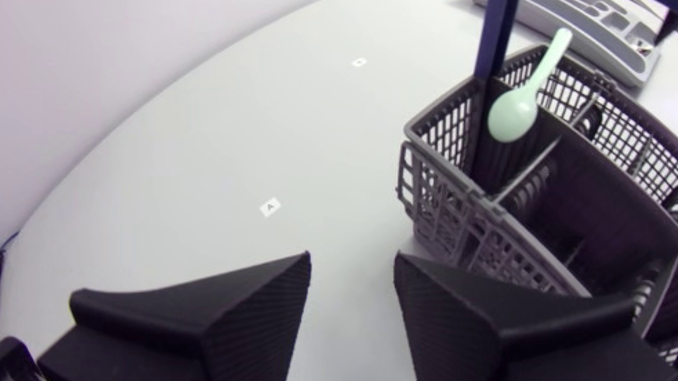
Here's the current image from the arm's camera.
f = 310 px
Q: Compare the depth of pixel [223, 73] and pixel [287, 111]; which is closer to the camera?
A: pixel [287, 111]
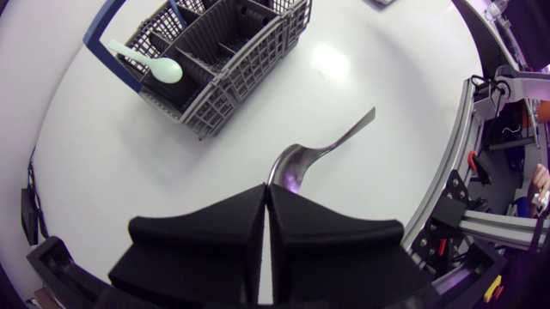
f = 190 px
Q: Compare the depth of pixel [413, 243] and pixel [386, 9]; which is closer to the camera?
A: pixel [413, 243]
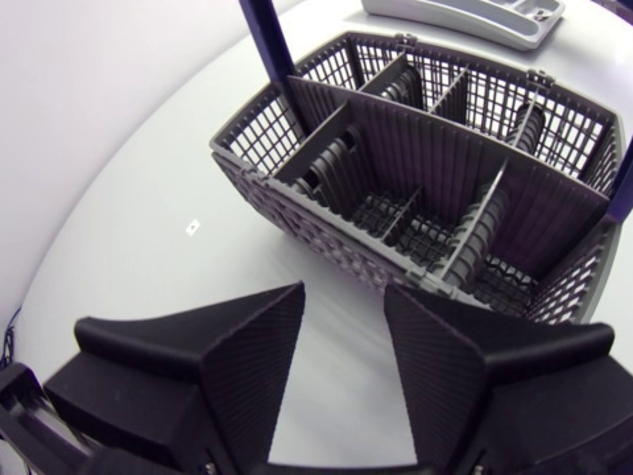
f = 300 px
Q: Compare the depth of pixel [417, 27] and pixel [549, 178]; which is closer to the camera?
A: pixel [549, 178]
